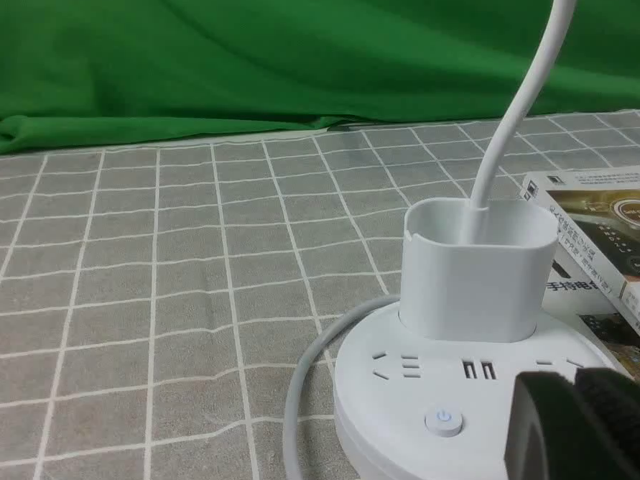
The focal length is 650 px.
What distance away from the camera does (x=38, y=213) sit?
19.36 inches

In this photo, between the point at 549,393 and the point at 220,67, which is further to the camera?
the point at 220,67

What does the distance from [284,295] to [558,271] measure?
174 millimetres

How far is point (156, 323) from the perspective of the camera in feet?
1.249

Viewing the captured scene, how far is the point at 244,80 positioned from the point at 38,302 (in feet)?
1.001

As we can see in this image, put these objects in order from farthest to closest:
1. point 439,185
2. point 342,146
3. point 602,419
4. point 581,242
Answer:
point 342,146, point 439,185, point 581,242, point 602,419

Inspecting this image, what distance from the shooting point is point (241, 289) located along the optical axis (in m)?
0.408

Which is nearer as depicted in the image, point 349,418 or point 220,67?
point 349,418

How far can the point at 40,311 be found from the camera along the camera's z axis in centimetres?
39.0

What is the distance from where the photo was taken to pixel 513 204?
12.35 inches

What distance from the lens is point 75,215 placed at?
48.7 cm

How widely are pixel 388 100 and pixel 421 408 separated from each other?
0.408m

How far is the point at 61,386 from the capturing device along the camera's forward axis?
1.108ft

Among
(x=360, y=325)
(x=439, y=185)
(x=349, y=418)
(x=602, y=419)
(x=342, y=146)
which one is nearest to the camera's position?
(x=602, y=419)

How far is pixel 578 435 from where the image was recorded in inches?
3.72

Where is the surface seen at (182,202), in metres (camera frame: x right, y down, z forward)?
(-0.106, -0.029, 0.504)

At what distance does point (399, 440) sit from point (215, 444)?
0.090m

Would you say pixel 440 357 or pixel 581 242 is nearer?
pixel 440 357

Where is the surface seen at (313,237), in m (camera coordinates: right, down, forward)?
(-0.005, -0.002, 0.461)

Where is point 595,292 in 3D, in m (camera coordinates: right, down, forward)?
(0.168, 0.032, 0.394)

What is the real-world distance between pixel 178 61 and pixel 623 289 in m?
0.431

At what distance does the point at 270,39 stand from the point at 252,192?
0.164 metres

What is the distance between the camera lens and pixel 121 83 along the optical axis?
23.78 inches
